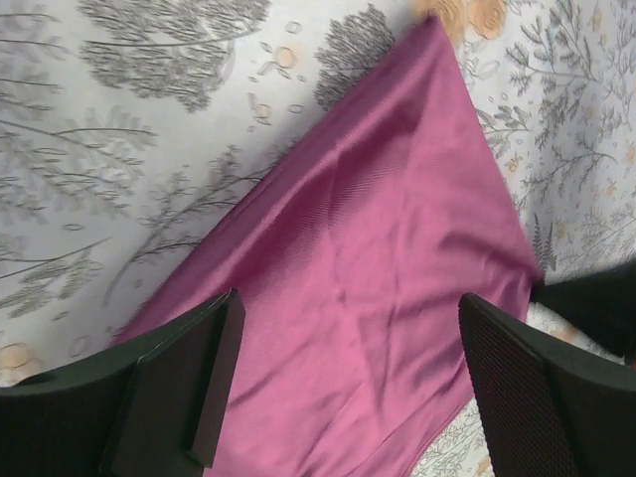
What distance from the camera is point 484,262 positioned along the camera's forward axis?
29.7 cm

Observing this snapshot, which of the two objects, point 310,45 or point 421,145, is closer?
point 310,45

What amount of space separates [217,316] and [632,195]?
1.439ft

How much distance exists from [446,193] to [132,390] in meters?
0.22

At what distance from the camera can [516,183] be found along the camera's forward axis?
0.30m

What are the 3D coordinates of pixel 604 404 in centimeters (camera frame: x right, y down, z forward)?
(4.2, 2.4, 5.8)

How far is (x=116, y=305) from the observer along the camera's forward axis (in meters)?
0.19

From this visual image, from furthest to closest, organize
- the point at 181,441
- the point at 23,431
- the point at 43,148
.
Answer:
the point at 43,148
the point at 181,441
the point at 23,431

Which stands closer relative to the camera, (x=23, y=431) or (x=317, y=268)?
(x=23, y=431)

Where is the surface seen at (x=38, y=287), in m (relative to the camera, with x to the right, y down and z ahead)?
(-0.106, 0.019, 0.170)

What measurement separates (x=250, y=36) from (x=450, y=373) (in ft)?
0.84

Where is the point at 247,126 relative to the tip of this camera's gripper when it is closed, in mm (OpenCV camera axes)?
(-41, -70, 45)

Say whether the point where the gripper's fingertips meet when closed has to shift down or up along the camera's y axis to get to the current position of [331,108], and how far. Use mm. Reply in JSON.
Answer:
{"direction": "up", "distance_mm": 84}

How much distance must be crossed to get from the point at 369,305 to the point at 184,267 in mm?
110

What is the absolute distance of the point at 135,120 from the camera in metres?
0.17

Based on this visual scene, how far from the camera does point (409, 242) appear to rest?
257 mm

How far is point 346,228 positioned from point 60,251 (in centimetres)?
12.8

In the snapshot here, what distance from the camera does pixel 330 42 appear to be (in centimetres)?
20.3

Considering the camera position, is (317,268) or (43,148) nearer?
(43,148)

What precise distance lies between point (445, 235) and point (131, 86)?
192mm

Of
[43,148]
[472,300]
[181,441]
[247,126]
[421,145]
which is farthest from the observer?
[421,145]

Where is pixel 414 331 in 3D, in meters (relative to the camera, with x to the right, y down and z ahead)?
(0.065, 0.062, 0.279)

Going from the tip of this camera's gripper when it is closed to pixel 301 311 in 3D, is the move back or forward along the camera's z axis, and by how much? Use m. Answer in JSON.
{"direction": "forward", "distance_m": 0.079}

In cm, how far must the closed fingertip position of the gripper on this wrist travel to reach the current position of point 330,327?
9.8

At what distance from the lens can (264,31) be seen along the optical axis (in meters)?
0.19

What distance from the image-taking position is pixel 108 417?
0.07 metres

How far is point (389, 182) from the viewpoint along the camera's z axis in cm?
23.4
